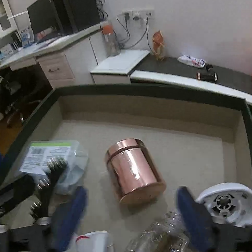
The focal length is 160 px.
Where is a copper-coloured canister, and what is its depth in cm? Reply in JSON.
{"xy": [134, 169], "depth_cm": 13.2}
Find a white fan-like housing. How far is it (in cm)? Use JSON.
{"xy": [229, 204], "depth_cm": 10.3}
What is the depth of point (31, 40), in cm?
131.0
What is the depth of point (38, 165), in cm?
16.8
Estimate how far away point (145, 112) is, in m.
0.216
